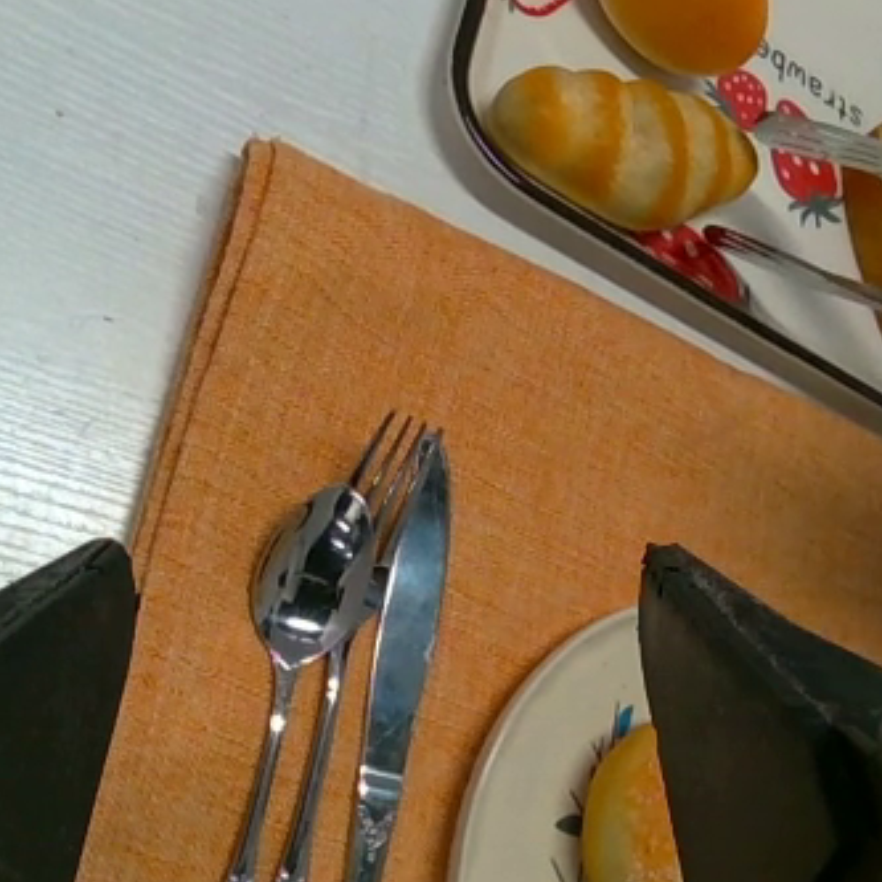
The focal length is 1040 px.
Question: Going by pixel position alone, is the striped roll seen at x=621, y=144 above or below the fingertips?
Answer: In the image, the striped roll seen at x=621, y=144 is above the fingertips.

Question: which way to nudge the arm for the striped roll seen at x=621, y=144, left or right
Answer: Right.

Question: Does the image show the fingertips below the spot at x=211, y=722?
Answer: No.

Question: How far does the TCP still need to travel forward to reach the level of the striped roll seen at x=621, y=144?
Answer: 9.9 inches more.

